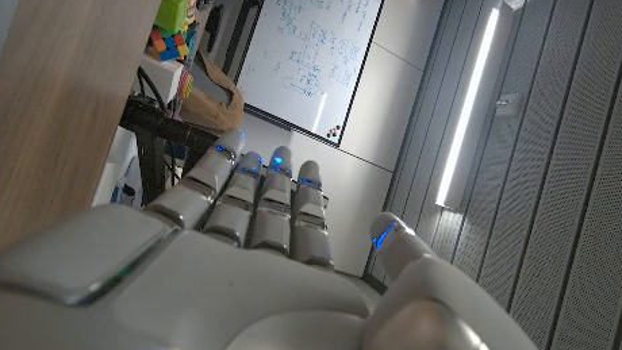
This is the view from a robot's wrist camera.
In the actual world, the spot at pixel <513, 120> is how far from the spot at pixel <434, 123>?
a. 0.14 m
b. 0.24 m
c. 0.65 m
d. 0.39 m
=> c.
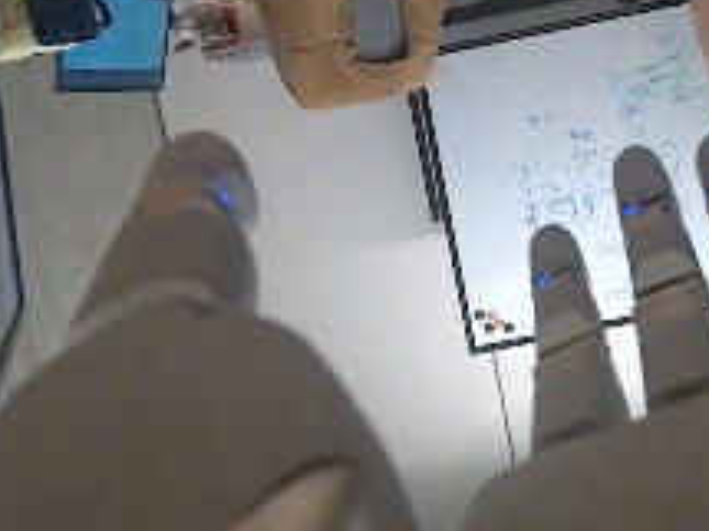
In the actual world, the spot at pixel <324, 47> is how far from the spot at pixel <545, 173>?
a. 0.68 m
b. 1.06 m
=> a.
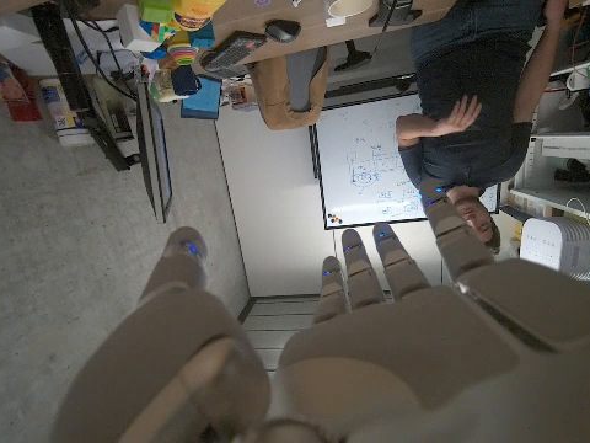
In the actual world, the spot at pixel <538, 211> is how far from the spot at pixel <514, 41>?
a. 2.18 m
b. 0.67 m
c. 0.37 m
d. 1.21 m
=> d.
